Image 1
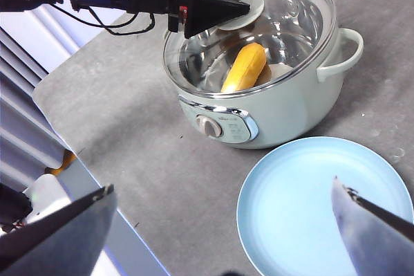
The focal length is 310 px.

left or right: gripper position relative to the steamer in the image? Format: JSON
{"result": "left"}
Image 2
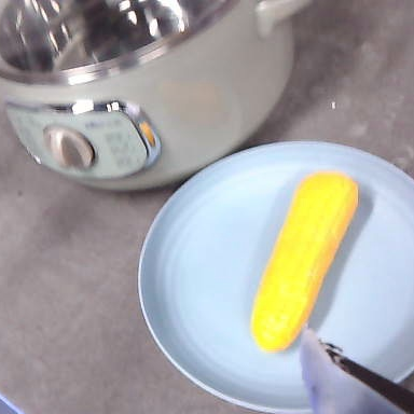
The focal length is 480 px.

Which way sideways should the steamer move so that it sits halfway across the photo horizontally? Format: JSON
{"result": "right"}
